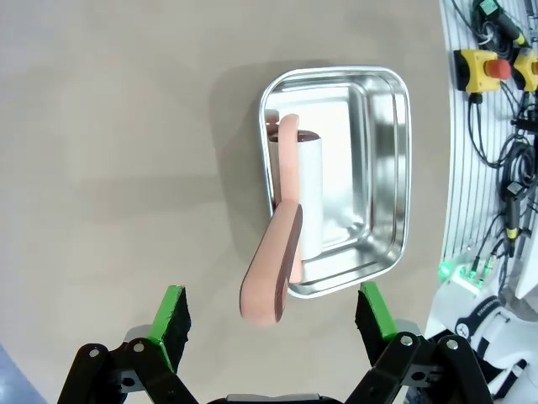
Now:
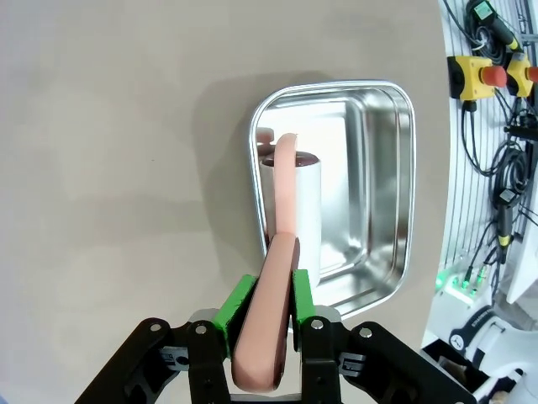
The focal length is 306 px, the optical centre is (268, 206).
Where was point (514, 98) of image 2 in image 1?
[521, 92]
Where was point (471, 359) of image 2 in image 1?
[475, 349]
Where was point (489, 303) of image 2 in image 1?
[495, 294]
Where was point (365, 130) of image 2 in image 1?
[366, 113]
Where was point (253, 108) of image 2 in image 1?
[263, 89]
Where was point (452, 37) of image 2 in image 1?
[459, 32]
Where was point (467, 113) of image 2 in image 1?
[474, 105]
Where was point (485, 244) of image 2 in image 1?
[493, 236]
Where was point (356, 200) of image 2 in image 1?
[359, 180]
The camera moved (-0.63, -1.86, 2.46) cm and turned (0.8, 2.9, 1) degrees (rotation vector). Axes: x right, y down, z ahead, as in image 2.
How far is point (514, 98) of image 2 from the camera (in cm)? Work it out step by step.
In image 1: (521, 92)
Lens distortion: too large to triangulate
Depth by eye ≈ 52.5 cm
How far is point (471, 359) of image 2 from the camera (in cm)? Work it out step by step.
In image 1: (475, 349)
Lens distortion: too large to triangulate
Depth by eye ≈ 47.6 cm
